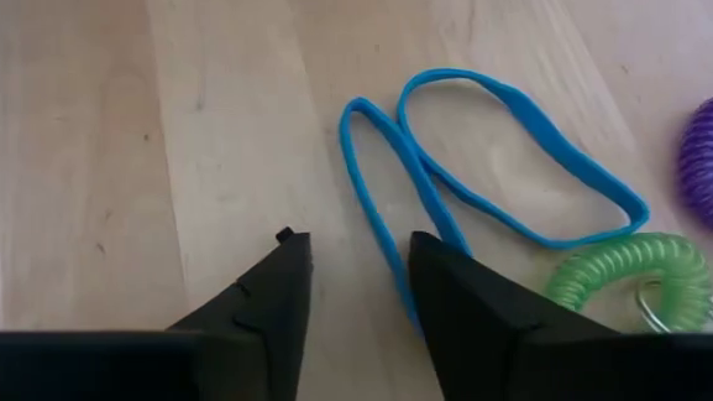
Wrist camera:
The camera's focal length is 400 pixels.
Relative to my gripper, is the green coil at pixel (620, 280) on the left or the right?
Right.
